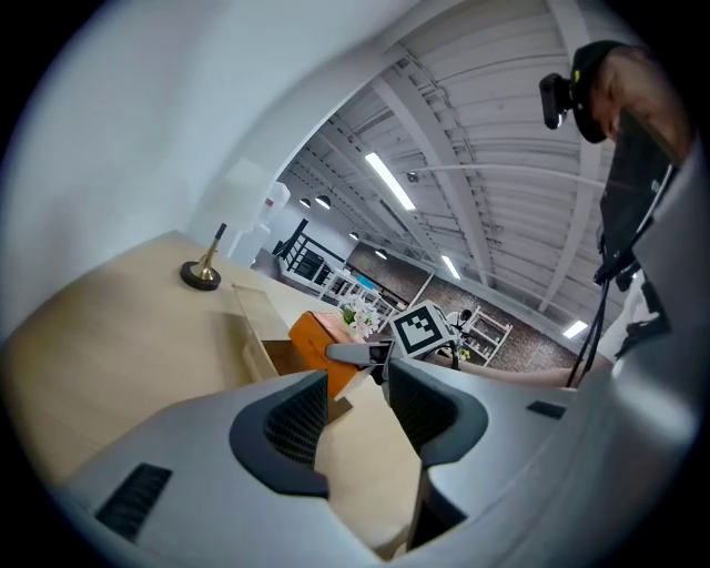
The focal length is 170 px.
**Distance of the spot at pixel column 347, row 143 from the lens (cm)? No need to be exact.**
264cm

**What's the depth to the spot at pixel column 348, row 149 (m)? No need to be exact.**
2.72m

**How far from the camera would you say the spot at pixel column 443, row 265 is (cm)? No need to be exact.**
433cm

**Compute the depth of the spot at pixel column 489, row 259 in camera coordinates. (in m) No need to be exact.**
3.14m

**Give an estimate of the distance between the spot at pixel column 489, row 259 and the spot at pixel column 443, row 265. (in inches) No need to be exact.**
52in

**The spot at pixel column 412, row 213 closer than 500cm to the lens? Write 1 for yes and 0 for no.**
1

